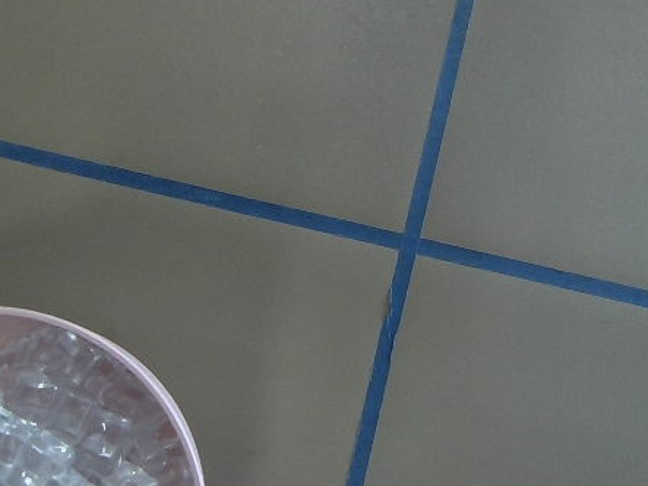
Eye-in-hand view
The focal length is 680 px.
How far does the spot at pixel (585, 47) lie from the point of view of this shot?
about 40.9cm
What's the range from the camera to the spot at pixel (441, 337)?
about 40.1cm
I want to know how far the spot at pixel (326, 129) is from the camera.
about 40.8cm
How far is the spot at pixel (585, 47) to the spot at pixel (141, 63)?
about 27.2cm
Okay, the spot at pixel (66, 357) versus the spot at pixel (141, 63): which one's closer to the camera?
the spot at pixel (66, 357)
How far does the spot at pixel (66, 27) lie from the point of view of this shot?
about 41.2cm
